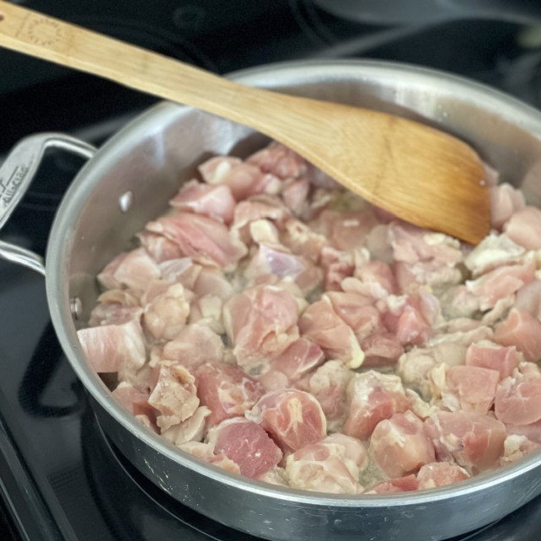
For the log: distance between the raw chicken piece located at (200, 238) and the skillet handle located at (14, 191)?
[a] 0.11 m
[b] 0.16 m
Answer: [a]
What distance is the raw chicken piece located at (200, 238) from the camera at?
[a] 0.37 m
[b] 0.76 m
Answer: [b]
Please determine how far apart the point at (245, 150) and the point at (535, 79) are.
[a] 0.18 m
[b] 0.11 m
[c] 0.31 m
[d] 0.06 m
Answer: [a]
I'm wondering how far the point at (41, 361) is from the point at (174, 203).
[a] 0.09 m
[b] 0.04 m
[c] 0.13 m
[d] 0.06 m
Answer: [c]
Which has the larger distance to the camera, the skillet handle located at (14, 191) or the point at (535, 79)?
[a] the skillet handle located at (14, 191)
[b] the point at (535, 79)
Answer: [b]
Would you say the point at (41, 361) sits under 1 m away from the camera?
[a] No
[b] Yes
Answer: [b]
